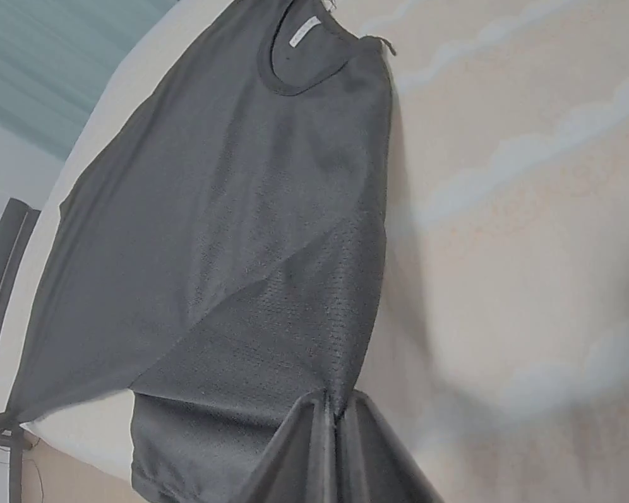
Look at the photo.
<question>What's the distance to the surface at (316, 113) from the camera position? No need to be exact. Say it as you would aloud.</question>
<answer>one hundred seventy-nine millimetres</answer>
<question>What's the distance to the surface at (496, 138) from the camera position? No need to be exact. Say it as you would aloud.</question>
<answer>one hundred eighteen millimetres</answer>
<question>What's the distance to the surface at (494, 101) from the camera position? No need to be exact. Say it as you would aloud.</question>
<answer>one hundred twenty-three millimetres</answer>
<question>What's the distance to the surface at (556, 437) from the camera position? No need to be exact. Say it as you would aloud.</question>
<answer>seventy-five millimetres</answer>
<question>What's the distance to the surface at (273, 88) from the camera position? No need to be exact. Say it as you would aloud.</question>
<answer>two hundred seventeen millimetres</answer>
<question>What's the distance to the surface at (490, 12) from the camera position? No need to be exact. Say it as you would aloud.</question>
<answer>one hundred forty millimetres</answer>
<question>What's the 3D distance the surface at (273, 88) to the surface at (316, 113)? No need to be exact. Say it as you would aloud.</question>
<answer>sixty-two millimetres</answer>
<question>Camera distance of the surface at (448, 452)? No need to be exact. Say it as you would aloud.</question>
<answer>ninety-three millimetres</answer>
